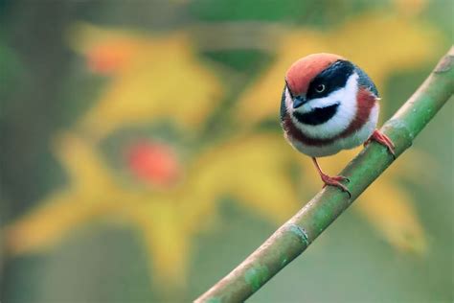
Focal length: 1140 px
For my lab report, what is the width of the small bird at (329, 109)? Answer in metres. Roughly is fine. 0.04 m
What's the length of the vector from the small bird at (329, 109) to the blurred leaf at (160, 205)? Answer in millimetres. 105 mm
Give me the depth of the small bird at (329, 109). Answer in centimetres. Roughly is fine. 45 cm
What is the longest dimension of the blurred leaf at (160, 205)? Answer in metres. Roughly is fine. 0.13 m
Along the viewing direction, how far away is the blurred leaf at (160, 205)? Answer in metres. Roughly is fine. 0.52 m
